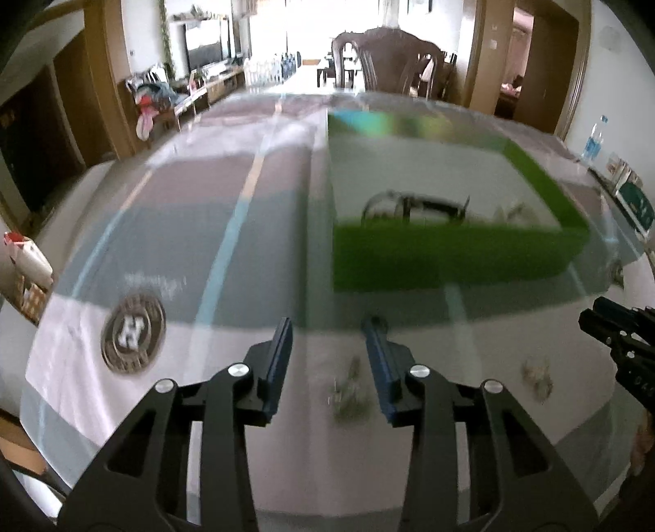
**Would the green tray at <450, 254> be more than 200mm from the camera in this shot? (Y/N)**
N

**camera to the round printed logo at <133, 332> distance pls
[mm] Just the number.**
167

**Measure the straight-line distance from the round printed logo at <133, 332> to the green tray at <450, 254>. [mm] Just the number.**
268

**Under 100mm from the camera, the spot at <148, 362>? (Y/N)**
N

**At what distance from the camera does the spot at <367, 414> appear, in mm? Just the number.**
140

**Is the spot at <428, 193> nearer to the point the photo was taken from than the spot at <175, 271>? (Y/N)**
N

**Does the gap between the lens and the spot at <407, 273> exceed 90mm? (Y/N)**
Y

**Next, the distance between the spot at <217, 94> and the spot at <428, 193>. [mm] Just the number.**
4071

